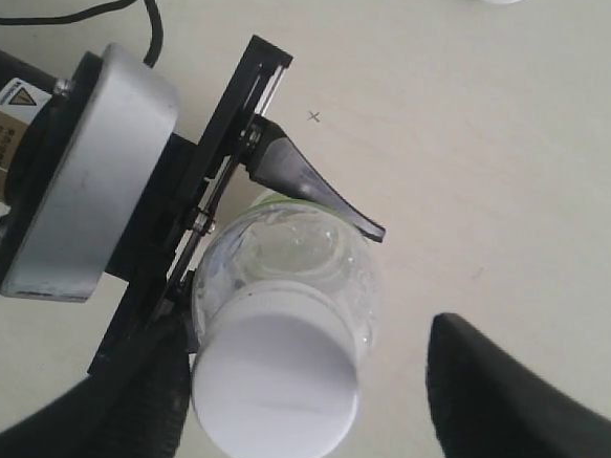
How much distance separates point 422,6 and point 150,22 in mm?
188

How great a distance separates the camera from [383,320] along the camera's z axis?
0.347 meters

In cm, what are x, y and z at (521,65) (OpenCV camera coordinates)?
(14.1, -10.7, 33.7)

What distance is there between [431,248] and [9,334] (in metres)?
0.301

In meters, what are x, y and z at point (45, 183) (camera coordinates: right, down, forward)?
(-0.070, -0.012, 0.140)

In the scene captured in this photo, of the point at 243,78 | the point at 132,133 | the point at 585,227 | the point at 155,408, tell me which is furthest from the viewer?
the point at 585,227

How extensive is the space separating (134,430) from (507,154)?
309 mm

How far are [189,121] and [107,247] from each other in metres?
0.228

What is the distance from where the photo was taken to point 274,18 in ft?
1.158

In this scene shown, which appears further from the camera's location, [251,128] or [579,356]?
[579,356]

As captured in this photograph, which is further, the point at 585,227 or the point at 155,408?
the point at 585,227

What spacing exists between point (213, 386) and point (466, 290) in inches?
10.01

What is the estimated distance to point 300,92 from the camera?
13.86 inches

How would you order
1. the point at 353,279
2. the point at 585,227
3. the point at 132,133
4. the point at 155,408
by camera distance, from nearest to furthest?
the point at 155,408 < the point at 132,133 < the point at 353,279 < the point at 585,227

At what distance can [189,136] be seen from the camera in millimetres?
359

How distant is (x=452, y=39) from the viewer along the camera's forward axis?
1.121 ft

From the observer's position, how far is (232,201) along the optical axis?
1.142 feet

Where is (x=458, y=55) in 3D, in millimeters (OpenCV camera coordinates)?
(102, -116, 341)

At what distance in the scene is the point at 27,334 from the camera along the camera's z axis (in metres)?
0.371

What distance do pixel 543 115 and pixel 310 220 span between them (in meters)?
0.231

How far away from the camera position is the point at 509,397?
8.3 cm

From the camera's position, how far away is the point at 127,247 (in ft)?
0.688

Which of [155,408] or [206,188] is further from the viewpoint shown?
[206,188]
